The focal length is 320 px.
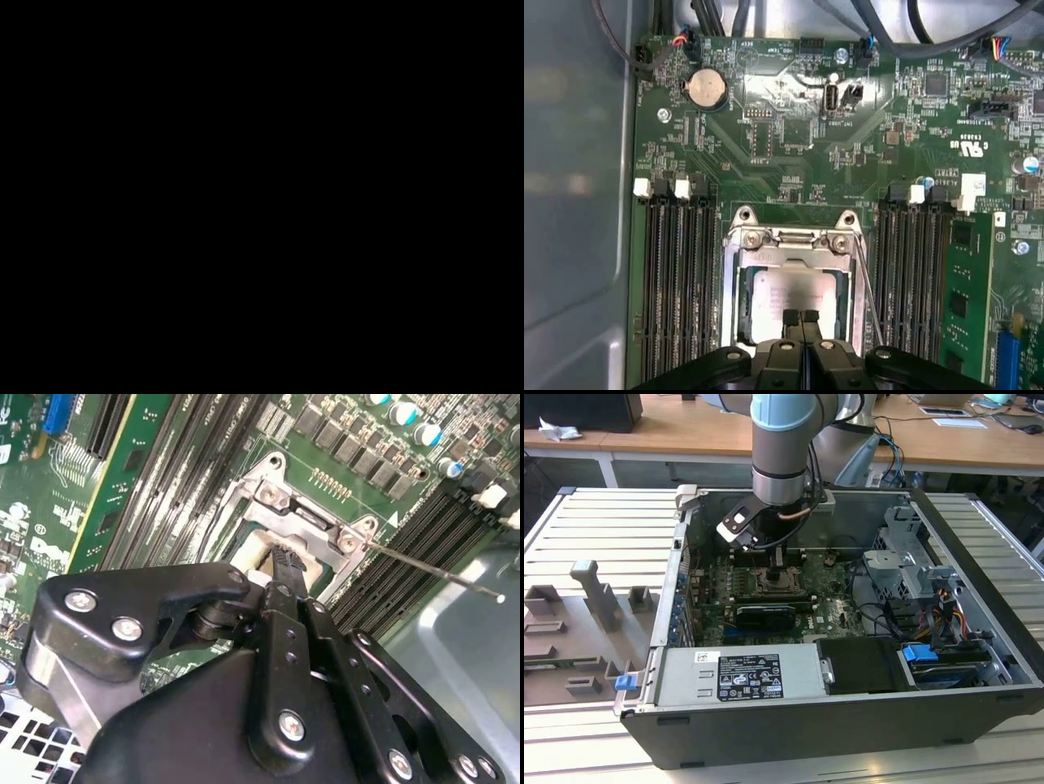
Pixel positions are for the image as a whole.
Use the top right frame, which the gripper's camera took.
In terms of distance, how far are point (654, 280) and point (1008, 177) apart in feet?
0.651

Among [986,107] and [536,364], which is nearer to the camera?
[536,364]

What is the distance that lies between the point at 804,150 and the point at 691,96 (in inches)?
2.57

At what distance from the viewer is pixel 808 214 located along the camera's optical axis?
0.173m

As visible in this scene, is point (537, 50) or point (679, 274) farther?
point (679, 274)

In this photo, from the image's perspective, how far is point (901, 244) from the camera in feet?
0.559

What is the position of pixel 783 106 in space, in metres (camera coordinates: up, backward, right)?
(0.049, -0.174, 0.001)

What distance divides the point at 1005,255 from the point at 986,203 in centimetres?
3.0

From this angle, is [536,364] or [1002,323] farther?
[1002,323]

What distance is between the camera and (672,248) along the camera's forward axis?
17.2 centimetres

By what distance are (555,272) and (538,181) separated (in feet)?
0.119

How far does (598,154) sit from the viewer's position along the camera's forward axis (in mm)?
148

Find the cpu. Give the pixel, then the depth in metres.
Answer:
(790, 290), 0.166 metres

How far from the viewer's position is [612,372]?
6.74 inches

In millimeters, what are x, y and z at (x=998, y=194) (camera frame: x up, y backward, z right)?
(2, -171, 116)

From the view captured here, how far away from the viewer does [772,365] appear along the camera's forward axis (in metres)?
0.098

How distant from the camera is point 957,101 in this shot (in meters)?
0.172

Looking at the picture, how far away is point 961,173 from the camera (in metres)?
0.172
